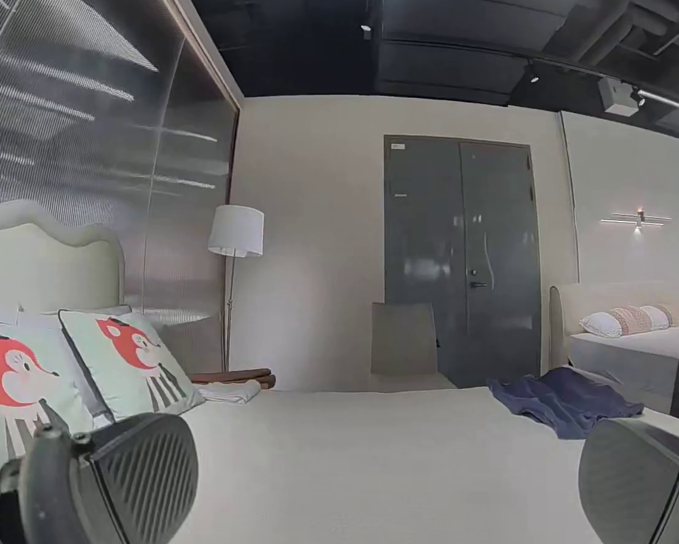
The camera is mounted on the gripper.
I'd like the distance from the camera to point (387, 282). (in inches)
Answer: 114.0 inches
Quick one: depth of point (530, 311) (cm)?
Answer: 283.1 centimetres
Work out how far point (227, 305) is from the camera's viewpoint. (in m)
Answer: 2.839 metres
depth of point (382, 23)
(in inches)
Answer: 81.9 inches
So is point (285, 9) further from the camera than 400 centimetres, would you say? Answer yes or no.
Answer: no
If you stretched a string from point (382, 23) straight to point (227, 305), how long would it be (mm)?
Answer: 2493 millimetres
